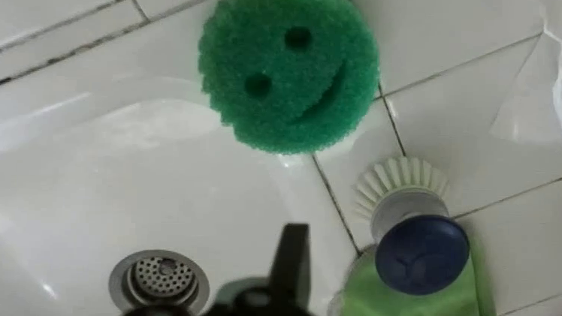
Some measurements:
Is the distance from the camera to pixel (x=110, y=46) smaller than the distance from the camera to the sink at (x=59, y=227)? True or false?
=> true
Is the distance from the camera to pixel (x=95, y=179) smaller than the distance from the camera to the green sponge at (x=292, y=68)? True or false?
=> false
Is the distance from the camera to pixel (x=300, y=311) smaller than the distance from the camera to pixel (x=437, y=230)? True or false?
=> true
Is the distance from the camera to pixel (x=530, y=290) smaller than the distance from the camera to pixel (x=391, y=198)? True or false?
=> false
